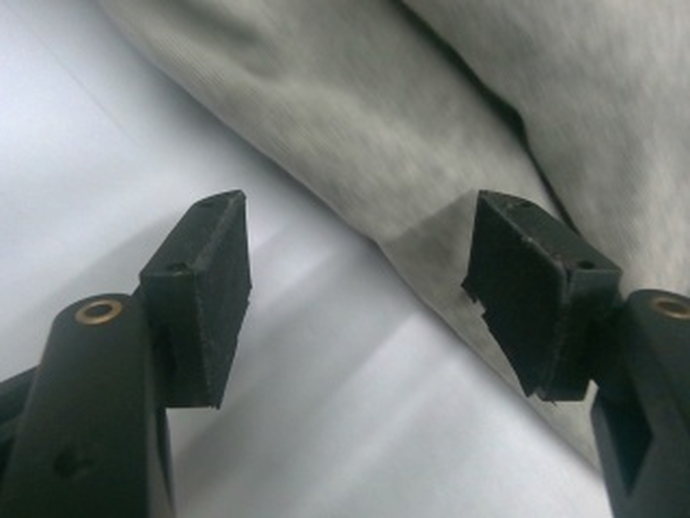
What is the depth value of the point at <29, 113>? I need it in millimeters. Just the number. 108
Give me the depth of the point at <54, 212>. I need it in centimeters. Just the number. 10.4
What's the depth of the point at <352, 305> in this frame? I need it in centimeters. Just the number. 11.6
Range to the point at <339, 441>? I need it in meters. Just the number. 0.108
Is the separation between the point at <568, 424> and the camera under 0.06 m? No.
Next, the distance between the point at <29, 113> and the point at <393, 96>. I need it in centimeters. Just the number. 8.7
